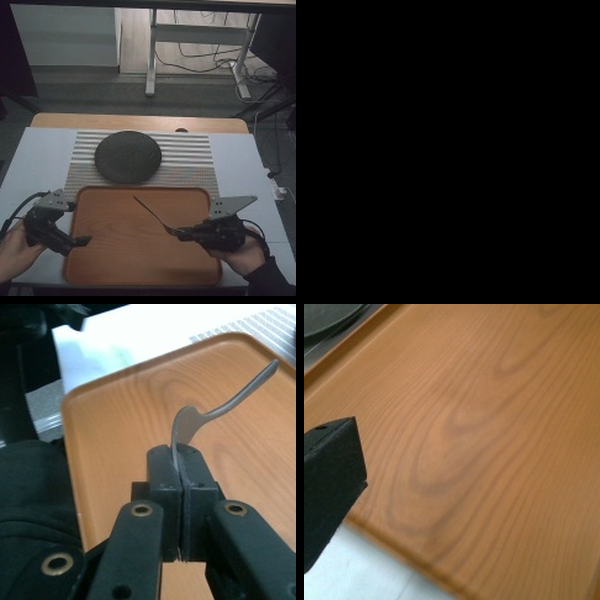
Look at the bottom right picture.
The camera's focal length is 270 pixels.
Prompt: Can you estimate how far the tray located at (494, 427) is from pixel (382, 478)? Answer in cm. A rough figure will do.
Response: 9 cm.

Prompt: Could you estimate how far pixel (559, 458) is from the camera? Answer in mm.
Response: 207 mm.

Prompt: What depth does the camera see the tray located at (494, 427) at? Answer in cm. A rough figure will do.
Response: 21 cm.

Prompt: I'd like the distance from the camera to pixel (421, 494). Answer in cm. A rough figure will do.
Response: 19 cm.

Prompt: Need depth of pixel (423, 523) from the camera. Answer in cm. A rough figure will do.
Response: 18 cm.

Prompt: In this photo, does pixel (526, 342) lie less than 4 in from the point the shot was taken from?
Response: No.

